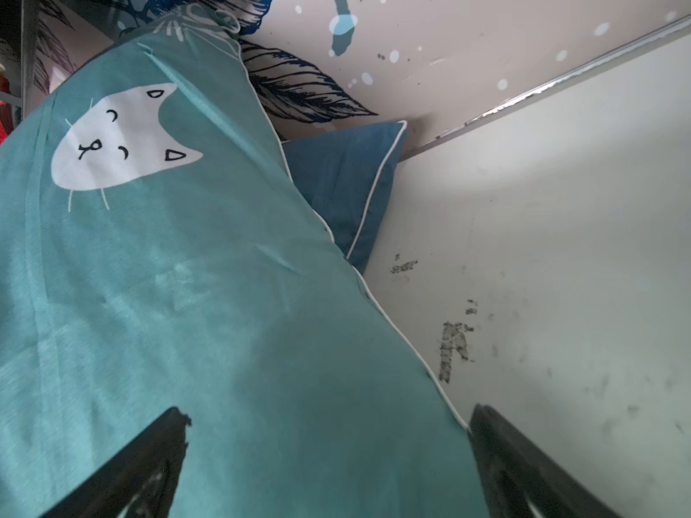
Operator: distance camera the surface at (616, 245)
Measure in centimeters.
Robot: That's 20.6 centimeters.
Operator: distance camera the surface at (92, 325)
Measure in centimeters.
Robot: That's 12.9 centimeters.
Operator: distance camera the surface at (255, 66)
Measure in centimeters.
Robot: That's 35.6 centimeters.
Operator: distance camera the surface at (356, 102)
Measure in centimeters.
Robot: That's 37.3 centimeters.
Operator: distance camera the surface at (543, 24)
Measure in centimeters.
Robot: That's 27.2 centimeters.
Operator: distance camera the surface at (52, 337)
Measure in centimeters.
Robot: That's 12.8 centimeters.
